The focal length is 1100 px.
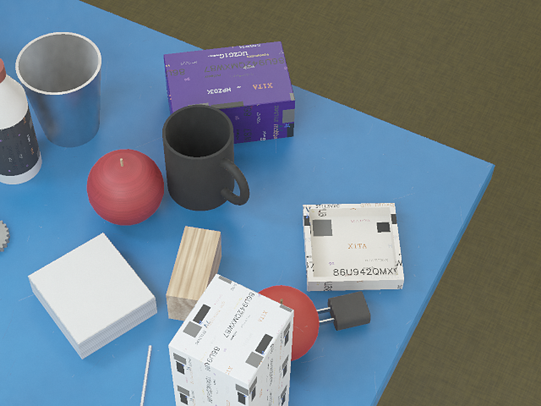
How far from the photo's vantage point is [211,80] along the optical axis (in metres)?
1.202

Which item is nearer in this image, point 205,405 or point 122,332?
point 205,405

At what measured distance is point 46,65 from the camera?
120.7cm

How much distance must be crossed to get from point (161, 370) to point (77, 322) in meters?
0.093

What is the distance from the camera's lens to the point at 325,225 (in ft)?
3.822

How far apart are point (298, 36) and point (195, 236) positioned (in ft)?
3.714

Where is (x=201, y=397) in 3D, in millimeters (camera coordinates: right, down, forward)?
(-56, 160, 904)

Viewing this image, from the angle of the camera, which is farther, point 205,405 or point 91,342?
point 91,342

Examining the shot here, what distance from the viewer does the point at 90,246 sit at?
3.644 feet

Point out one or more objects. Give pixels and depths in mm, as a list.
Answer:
- box [236,87]: 1196 mm
- cup [62,73]: 1223 mm

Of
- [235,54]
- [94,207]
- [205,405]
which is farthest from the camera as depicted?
[235,54]

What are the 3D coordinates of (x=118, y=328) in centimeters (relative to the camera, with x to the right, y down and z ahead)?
(-14.8, 12.2, 107.5)

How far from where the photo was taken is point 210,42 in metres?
2.157

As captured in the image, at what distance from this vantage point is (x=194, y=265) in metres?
1.084

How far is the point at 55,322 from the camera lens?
3.589 ft

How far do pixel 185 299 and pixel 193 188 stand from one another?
135mm

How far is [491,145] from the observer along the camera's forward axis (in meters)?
2.016

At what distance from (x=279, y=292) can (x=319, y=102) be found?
1.002 ft
